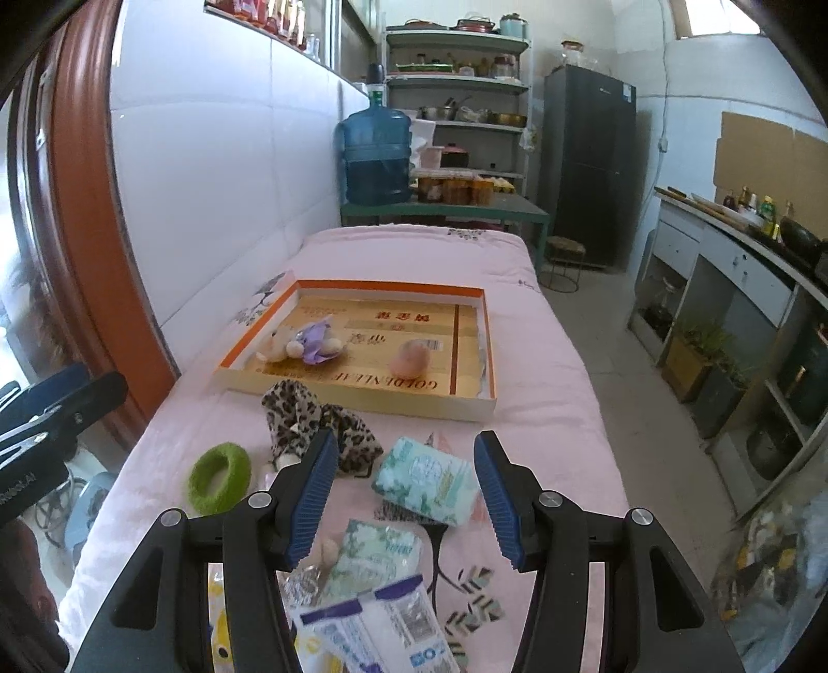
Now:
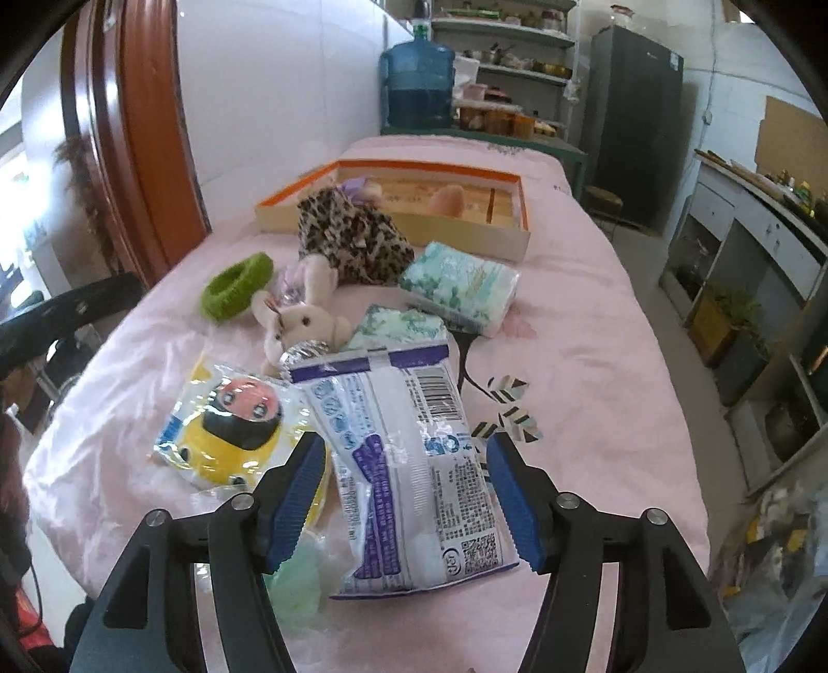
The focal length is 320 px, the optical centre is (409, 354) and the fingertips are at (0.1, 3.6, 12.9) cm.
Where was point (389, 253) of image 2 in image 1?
[359, 452]
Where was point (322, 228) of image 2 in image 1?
[290, 425]
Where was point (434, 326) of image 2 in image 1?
[408, 542]
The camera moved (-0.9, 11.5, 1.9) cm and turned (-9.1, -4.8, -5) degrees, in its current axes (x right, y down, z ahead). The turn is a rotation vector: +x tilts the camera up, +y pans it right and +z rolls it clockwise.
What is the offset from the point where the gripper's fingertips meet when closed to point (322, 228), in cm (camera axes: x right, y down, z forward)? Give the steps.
Same point in image 1: (290, 425)
Lens distortion: too large to triangulate
Estimated depth ≈ 24.0 cm
Right of the camera ≈ -7.0 cm
Down from the camera ≈ -10.3 cm
Offset = (right, down, depth) − fingertips = (-7.0, -10.3, 24.0) − (0.1, 3.6, 12.9) = (-7.1, -13.9, 11.1) cm
Between the fingers? no
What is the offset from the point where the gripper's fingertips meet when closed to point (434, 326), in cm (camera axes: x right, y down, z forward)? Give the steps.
Same point in image 1: (408, 542)
Lens distortion: too large to triangulate
Estimated depth ≈ 19.2 cm
Right of the camera = (x − centre x) × depth / focal length = (434 − 409) × 19.2 / 320 = 1.5 cm
Down from the camera = (y − centre y) × depth / focal length = (326 − 354) × 19.2 / 320 = -1.7 cm
Offset = (right, down, depth) − fingertips = (1.5, -1.7, 19.2) − (0.1, 3.6, 12.9) = (1.4, -5.3, 6.3) cm
Between the fingers? no
